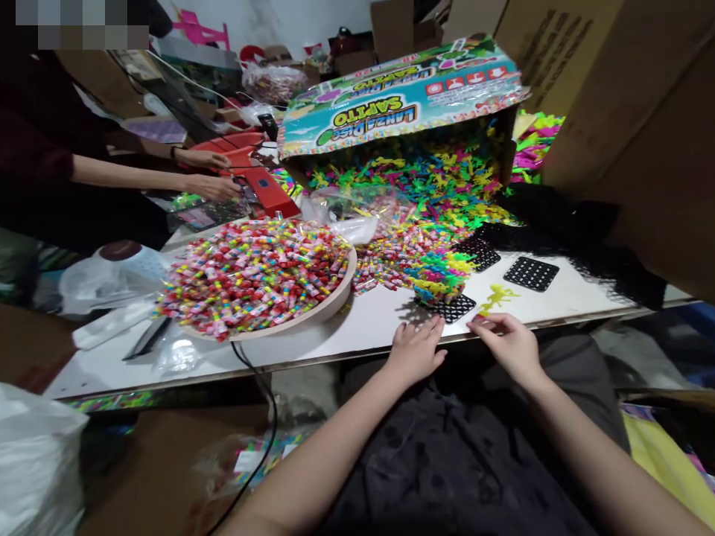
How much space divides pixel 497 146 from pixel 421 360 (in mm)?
650

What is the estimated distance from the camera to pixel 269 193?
0.811m

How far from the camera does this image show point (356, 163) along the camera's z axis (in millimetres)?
574

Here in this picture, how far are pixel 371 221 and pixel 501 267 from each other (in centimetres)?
32.0

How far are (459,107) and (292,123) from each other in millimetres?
353

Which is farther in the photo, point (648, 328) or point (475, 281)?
point (648, 328)

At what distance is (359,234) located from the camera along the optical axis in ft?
1.714

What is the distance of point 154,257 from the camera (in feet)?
1.819

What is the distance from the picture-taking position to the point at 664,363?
2.400 feet

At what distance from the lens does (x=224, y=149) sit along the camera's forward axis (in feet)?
4.053

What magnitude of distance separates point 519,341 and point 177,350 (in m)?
0.578

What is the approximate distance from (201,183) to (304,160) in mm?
277

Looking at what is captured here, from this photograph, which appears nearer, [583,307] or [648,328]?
[583,307]

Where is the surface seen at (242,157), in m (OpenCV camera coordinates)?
(-0.497, -0.645, 1.109)

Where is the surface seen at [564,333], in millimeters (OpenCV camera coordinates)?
(439, 183, 438)

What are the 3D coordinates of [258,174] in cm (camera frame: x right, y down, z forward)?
(-36.8, -47.5, 95.2)

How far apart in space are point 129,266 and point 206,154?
0.581 meters

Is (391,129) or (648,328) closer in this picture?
(391,129)

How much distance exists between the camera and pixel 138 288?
620 mm

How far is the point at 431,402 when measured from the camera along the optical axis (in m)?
0.428

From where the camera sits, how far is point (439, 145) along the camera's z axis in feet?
1.776
